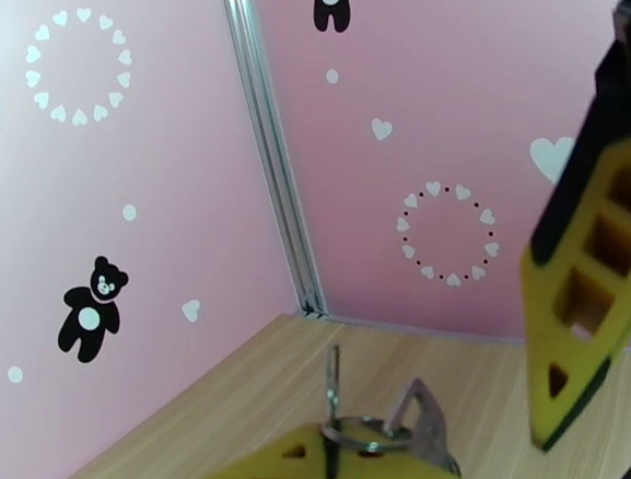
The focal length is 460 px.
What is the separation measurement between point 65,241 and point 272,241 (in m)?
0.400

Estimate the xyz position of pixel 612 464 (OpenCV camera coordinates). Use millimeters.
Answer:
(297, 233, 342)

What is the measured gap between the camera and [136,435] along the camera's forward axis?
584 mm

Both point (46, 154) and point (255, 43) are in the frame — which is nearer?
point (46, 154)

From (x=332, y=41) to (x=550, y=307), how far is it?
680 mm

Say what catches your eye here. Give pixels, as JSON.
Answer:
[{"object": "keyring", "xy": [364, 434]}]

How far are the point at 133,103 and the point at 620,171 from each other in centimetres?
66.3

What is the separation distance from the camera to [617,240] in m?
0.075

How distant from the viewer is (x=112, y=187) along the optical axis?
1.963ft

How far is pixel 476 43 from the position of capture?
54.7cm

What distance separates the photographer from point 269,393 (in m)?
0.634

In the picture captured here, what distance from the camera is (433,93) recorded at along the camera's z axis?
615 millimetres

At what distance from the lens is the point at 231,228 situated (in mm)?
775

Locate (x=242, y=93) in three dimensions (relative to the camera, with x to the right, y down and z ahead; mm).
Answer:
(-131, -257, 783)

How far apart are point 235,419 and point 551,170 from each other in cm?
54.5

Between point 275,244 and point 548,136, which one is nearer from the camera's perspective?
point 548,136

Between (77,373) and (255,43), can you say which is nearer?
(77,373)

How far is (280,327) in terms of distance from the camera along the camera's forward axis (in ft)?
2.646
